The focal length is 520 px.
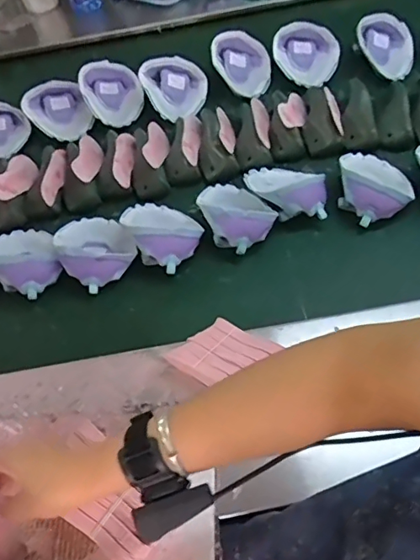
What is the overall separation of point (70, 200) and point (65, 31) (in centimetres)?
64.3

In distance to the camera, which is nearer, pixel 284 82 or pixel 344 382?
pixel 344 382

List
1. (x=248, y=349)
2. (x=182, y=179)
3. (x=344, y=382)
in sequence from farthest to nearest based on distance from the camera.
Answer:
(x=182, y=179)
(x=248, y=349)
(x=344, y=382)

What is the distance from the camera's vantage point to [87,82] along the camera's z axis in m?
1.067

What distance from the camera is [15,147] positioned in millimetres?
1040

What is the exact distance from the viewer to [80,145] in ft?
3.169

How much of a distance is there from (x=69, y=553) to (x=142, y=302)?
365 millimetres

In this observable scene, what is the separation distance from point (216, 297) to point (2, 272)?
0.326 metres

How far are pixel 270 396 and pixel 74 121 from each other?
2.700 ft

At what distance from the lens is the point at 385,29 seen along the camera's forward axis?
109.6cm

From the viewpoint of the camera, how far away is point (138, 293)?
821 mm

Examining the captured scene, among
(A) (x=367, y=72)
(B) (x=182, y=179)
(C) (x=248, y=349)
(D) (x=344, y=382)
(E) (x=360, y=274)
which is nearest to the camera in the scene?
(D) (x=344, y=382)

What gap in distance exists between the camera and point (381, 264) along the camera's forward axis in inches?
32.03

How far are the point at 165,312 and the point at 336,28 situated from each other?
0.747 meters

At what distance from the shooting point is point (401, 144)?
0.949m

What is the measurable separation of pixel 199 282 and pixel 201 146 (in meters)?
0.299

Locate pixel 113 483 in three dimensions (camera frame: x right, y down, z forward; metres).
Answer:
(-0.084, 0.177, 0.439)

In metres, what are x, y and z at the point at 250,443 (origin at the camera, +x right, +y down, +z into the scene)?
(0.033, 0.135, 0.416)

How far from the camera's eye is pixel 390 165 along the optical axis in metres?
0.926

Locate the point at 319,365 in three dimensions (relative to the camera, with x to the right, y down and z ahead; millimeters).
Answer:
(86, 67, 399)

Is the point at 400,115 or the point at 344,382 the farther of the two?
the point at 400,115

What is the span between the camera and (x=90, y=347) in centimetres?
78.7
